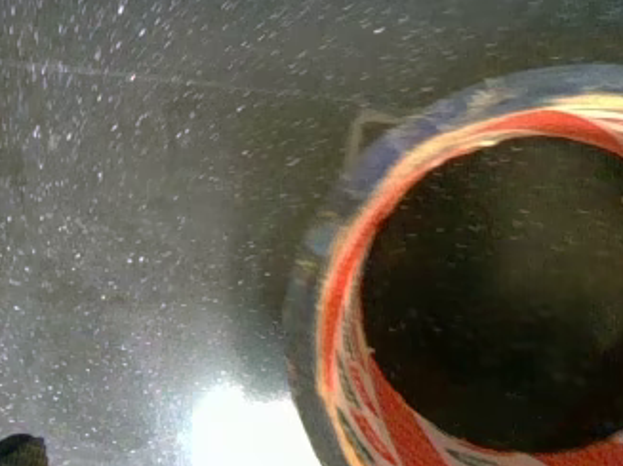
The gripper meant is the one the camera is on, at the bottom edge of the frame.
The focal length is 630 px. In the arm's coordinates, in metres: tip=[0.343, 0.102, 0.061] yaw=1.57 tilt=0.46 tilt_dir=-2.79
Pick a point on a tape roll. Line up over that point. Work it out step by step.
Tape roll: at (402, 455)
Going straight down, the gripper lands at: (355, 421)
Gap right in the picture ≈ 0.007 m
Gap up in the picture ≈ -0.010 m
Picture right, in the arm's axes = (cos(yaw), sin(yaw)) = (cos(1.57), sin(1.57)) = (0.001, 1.000)
Picture up, in the arm's axes = (-sin(yaw), cos(yaw)) = (-1.000, 0.001)
Move = gap right × picture right + gap up × picture up = 0.007 × (0.001, 1.000) + (-0.010) × (-1.000, 0.001) = (0.010, 0.007) m
Goal = tip + move = (0.343, 0.102) + (0.010, 0.007) = (0.353, 0.109) m
Length of the move = √(0.010² + 0.007²) = 0.012 m
Lined up before moving (within 0.02 m)? 0.012 < 0.02, so yes
